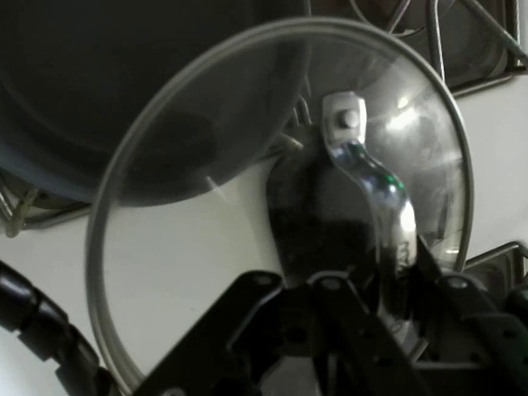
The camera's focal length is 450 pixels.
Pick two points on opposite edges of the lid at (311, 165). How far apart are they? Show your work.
Actual span: about 15.5 cm
Endpoints: (87, 249), (457, 111)
Span in the image = sqrt((457 - 87)^2 + (249 - 111)^2) = 395 px
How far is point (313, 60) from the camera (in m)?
0.163
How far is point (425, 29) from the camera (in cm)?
35.0
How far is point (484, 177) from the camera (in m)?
0.443
